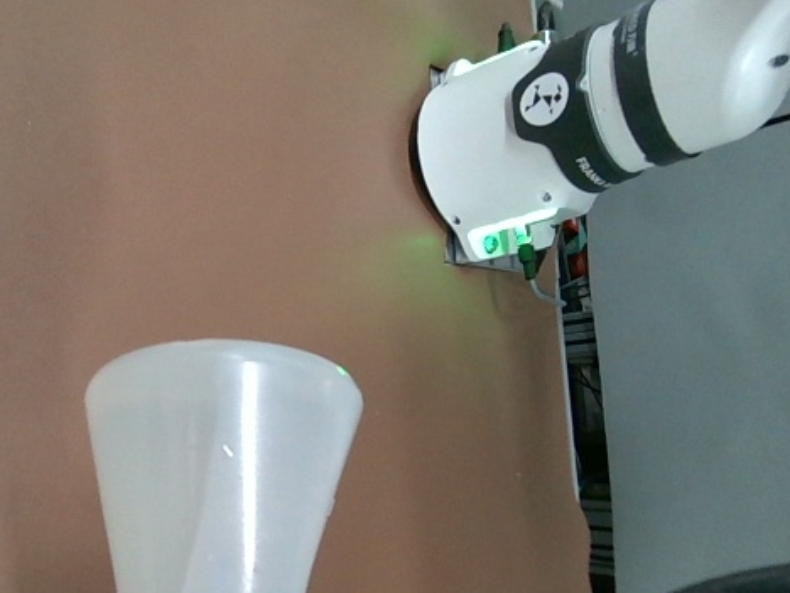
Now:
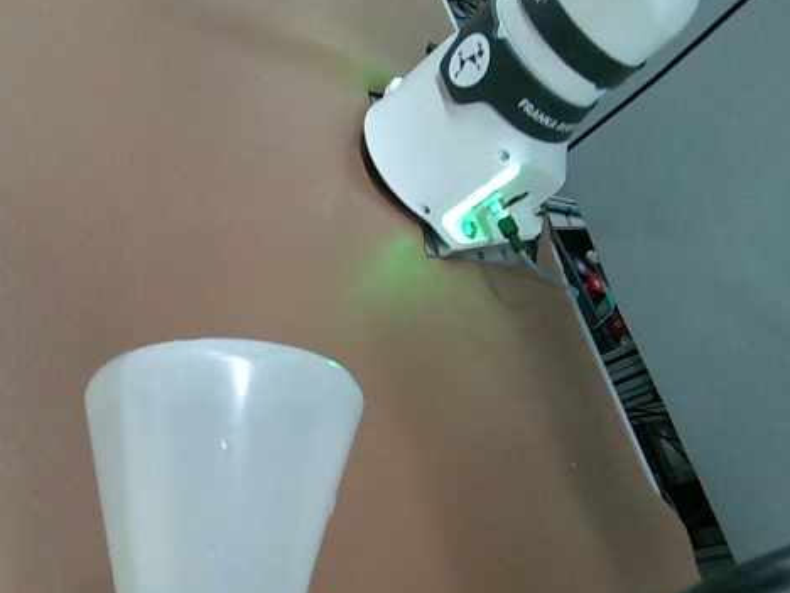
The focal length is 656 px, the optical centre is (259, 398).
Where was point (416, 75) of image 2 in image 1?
[484, 74]
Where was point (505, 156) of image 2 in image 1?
[547, 197]
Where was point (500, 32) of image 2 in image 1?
[583, 84]
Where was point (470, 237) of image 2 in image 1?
[489, 252]
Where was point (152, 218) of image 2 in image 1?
[204, 218]
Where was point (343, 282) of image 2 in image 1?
[365, 291]
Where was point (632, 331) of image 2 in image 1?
[594, 301]
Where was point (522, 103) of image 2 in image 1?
[580, 160]
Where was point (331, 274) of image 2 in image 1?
[357, 282]
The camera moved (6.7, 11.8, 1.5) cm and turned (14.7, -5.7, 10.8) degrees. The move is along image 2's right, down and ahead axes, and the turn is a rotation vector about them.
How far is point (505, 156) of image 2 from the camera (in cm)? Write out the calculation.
Same point in image 1: (547, 197)
Lens distortion: small
With the camera's turn undone = (547, 197) rotated by (-14.7, 5.7, -10.8) degrees = (582, 310)
Disparity in y = 310 - 156 = 154 px
Pixels from centre = 310 - 398 = -88 px
Depth = (focal length * move down - pixels from centre * move ahead) / disparity = (656 * 11.8 - (-88) * 1.5) / 154 = (7740.8 - (-132)) / 154 = 7872.8 / 154 = 51.1 cm
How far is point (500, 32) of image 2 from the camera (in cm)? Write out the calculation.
Same point in image 1: (583, 84)
Lens distortion: small
With the camera's turn undone = (583, 84) rotated by (-14.7, 5.7, -10.8) degrees = (585, 205)
Disparity in y = 205 - 32 = 173 px
Pixels from centre = 205 - 398 = -193 px
Depth = (focal length * move down - pixels from centre * move ahead) / disparity = (656 * 11.8 - (-193) * 1.5) / 173 = (7740.8 - (-289.5)) / 173 = 8030.3 / 173 = 46.4 cm
